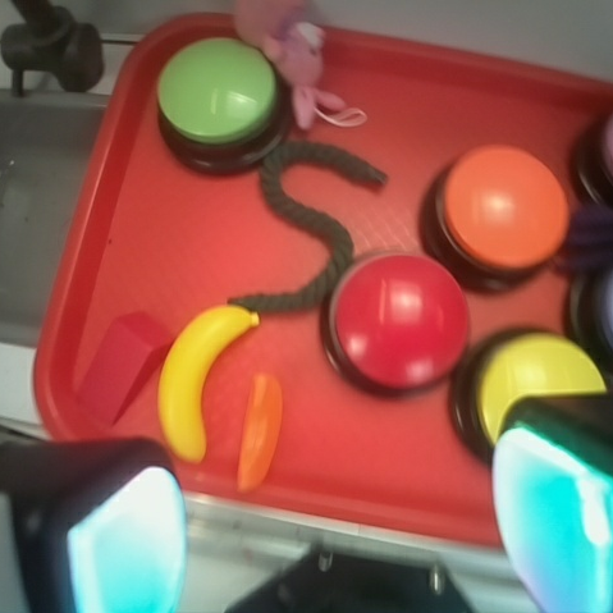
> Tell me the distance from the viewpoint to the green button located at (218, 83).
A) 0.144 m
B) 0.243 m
B
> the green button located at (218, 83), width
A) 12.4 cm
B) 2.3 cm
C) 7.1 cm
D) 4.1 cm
C
